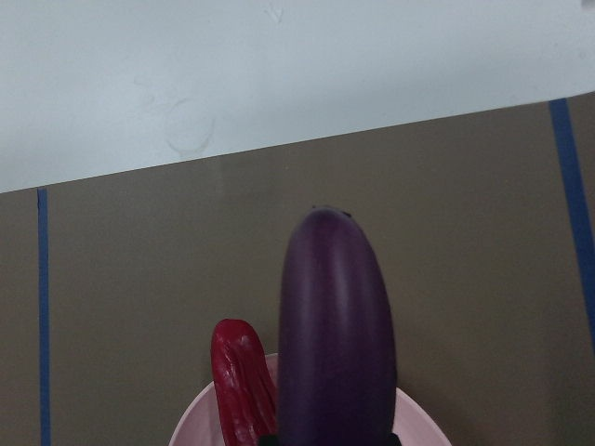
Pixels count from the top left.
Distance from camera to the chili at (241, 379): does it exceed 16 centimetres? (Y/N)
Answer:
Y
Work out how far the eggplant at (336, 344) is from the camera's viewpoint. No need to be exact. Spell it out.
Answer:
Eleven centimetres
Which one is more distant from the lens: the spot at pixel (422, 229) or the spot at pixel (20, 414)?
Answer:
The spot at pixel (20, 414)
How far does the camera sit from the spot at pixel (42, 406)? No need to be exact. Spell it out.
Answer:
Thirty-six centimetres
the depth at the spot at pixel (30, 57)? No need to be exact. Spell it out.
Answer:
Fifty-three centimetres
